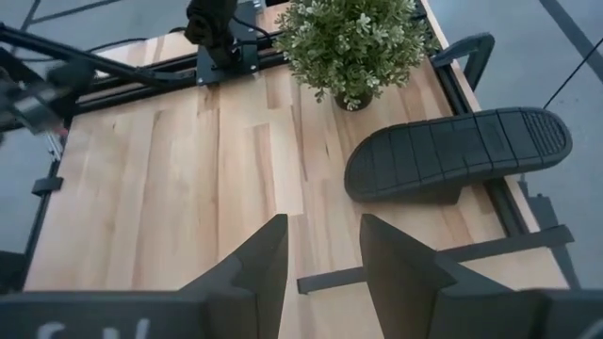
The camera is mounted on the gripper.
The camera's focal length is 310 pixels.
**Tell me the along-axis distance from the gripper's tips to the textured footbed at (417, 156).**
~28.2 cm

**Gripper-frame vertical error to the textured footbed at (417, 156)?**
Down by 6.6 cm

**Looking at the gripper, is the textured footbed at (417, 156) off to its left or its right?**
Right

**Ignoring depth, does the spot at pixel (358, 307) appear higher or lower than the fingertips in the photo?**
Lower

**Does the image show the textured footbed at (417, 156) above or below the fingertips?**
Above

